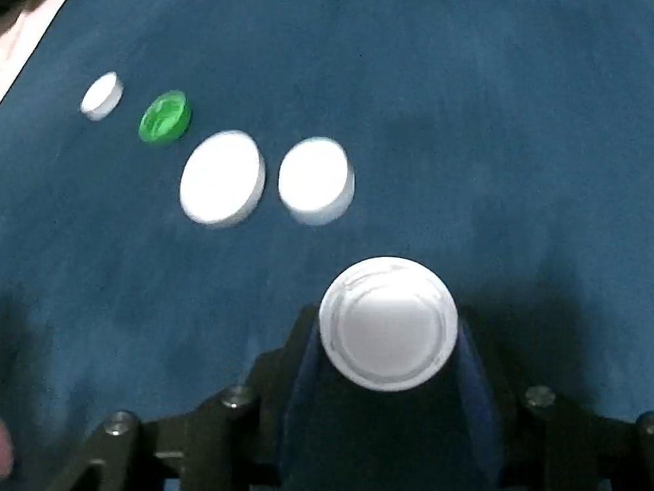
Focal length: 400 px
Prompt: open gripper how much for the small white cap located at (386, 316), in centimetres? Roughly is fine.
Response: 4 cm

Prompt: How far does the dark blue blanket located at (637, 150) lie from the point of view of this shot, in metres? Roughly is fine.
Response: 0.15 m

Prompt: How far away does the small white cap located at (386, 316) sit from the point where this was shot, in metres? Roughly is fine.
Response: 0.11 m

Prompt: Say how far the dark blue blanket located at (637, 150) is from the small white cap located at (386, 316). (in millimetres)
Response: 134 mm

